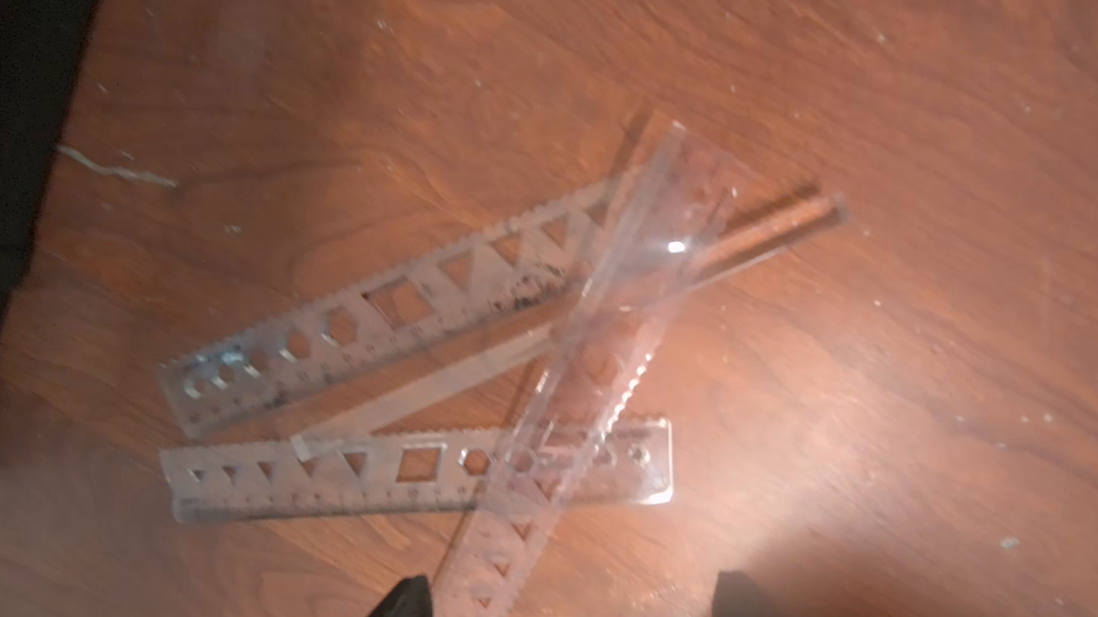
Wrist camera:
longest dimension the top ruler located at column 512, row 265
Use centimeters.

I'd put the top ruler located at column 512, row 265 at 19.5 cm.

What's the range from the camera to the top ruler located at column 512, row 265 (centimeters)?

Approximately 16.0 cm.

